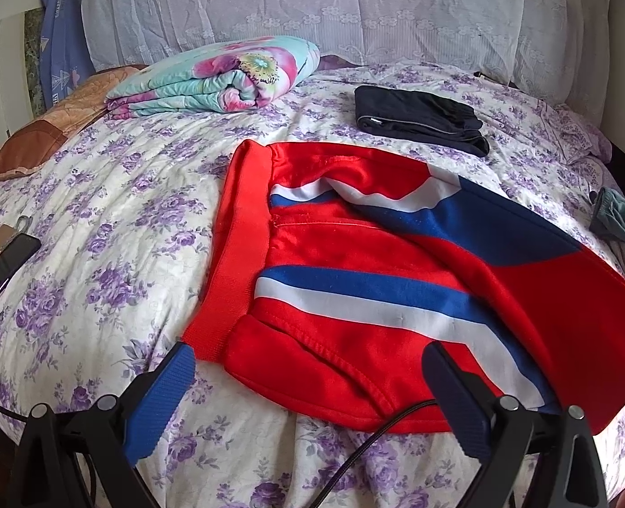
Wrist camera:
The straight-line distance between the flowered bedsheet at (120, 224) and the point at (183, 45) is 85.6 centimeters.
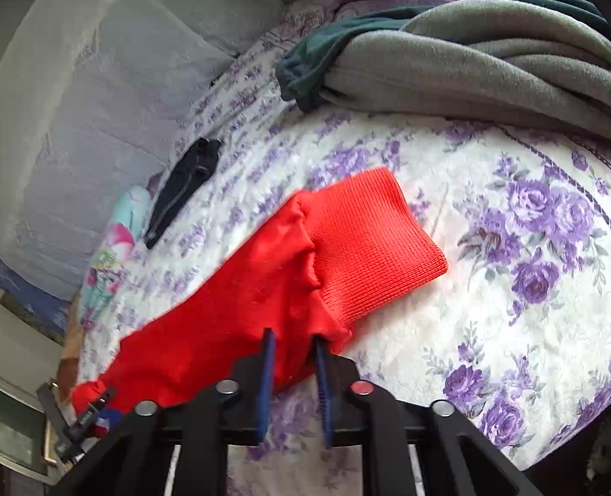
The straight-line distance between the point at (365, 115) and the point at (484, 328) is 21.9 centimeters.
